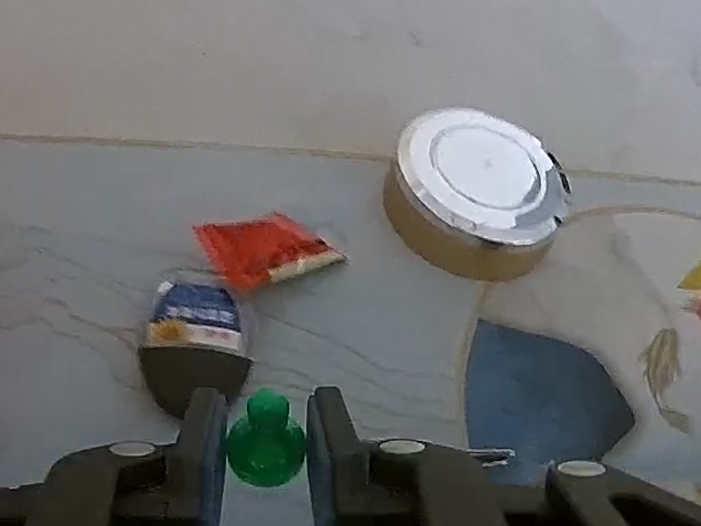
What width must the gripper clear to close on the round silver-lidded tin?
A) 109 millimetres B) 72 millimetres
Answer:
B) 72 millimetres
The green pawn and the round silver-lidded tin: which of them is farther from the lens?
A) the round silver-lidded tin B) the green pawn
Answer:
A) the round silver-lidded tin
